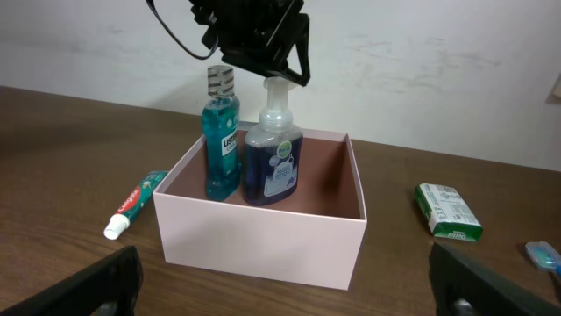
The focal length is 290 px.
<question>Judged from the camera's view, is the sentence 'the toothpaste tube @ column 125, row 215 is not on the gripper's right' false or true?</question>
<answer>true</answer>
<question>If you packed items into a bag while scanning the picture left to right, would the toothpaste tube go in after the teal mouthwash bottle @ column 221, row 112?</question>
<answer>no</answer>
